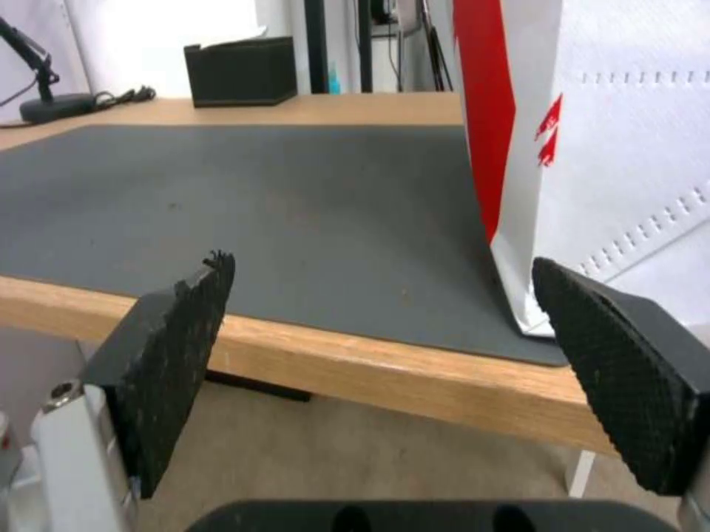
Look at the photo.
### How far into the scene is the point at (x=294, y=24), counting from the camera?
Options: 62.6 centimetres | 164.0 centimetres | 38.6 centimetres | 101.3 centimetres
101.3 centimetres

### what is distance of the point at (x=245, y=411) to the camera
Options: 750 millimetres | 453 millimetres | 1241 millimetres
1241 millimetres

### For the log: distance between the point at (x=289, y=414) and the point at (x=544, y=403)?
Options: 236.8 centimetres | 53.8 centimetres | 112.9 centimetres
112.9 centimetres

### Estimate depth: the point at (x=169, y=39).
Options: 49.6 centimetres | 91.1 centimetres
91.1 centimetres

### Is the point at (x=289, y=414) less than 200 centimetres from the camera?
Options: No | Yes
Yes

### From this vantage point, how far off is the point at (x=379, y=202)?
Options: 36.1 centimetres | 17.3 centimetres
36.1 centimetres

